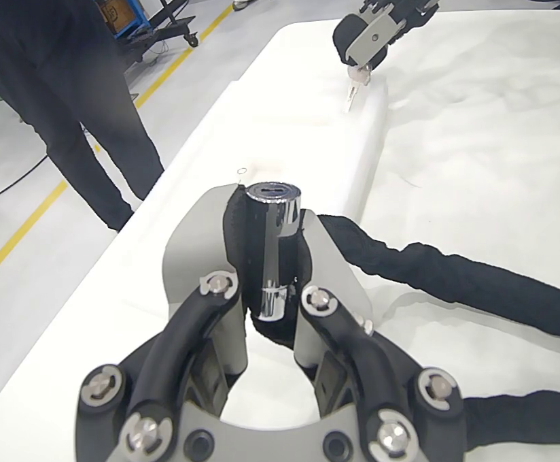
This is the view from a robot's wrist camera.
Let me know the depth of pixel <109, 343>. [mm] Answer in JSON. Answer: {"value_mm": 291}
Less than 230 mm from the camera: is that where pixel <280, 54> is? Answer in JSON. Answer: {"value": false}
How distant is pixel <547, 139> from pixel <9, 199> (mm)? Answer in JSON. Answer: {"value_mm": 2392}
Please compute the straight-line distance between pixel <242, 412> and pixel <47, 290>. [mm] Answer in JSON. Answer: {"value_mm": 1368}
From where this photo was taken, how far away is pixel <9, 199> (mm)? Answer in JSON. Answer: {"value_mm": 1814}
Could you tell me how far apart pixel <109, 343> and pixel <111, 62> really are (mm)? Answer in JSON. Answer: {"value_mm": 762}
